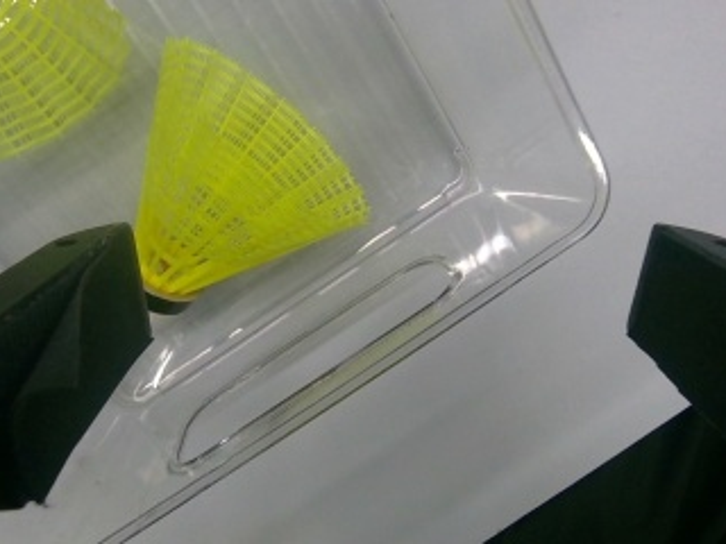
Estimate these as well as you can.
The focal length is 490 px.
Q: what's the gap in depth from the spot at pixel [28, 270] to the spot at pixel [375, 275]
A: 11.1 centimetres
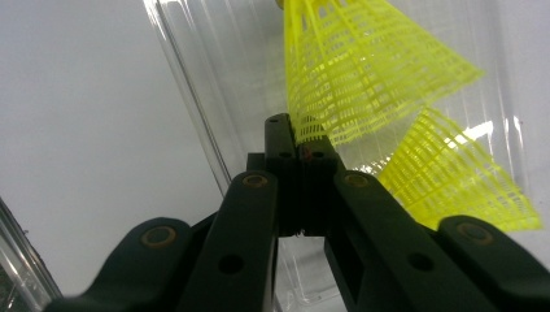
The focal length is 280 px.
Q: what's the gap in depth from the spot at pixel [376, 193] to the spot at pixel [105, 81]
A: 5.8 centimetres
